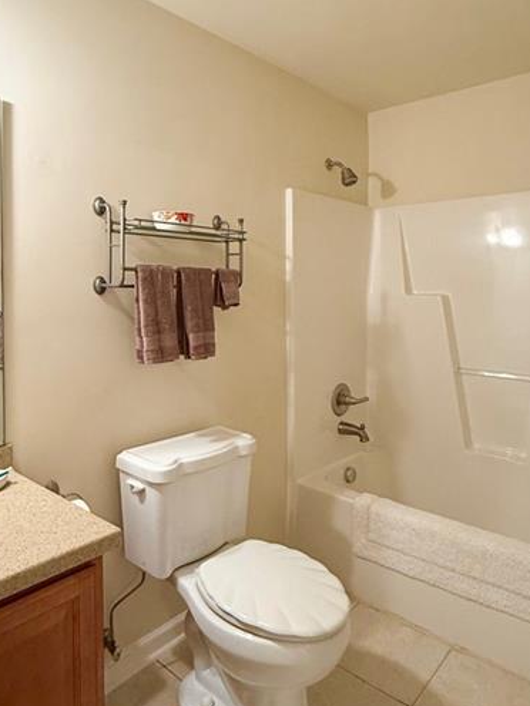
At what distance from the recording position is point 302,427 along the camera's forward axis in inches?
98.9

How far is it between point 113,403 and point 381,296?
1756 mm

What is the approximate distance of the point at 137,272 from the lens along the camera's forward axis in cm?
160

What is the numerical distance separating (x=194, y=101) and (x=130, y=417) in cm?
127

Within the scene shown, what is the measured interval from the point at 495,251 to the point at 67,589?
2380 mm

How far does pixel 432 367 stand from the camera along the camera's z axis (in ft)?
9.00

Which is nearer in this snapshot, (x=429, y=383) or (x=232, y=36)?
(x=232, y=36)

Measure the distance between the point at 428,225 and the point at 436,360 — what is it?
2.39 feet

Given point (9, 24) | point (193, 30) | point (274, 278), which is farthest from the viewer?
point (274, 278)

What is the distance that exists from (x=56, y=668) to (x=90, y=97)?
5.17 ft

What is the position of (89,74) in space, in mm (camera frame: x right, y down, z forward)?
(-591, -939, 1508)

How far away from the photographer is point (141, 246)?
5.72 feet

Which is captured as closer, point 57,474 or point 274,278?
point 57,474

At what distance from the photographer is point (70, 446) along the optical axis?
1.60 m

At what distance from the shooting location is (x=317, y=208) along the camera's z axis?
249 cm

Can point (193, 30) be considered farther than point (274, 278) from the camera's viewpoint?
No

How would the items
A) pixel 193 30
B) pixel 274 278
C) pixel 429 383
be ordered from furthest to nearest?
pixel 429 383
pixel 274 278
pixel 193 30

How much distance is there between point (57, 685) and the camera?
1034mm

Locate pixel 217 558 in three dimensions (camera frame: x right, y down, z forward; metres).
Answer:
(-0.17, 0.66, 1.69)

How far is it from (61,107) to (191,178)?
22.6 inches

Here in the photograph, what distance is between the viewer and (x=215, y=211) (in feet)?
6.59

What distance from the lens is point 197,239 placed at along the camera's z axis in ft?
6.39

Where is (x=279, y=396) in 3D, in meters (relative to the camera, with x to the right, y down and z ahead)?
(0.06, 0.20, 2.43)
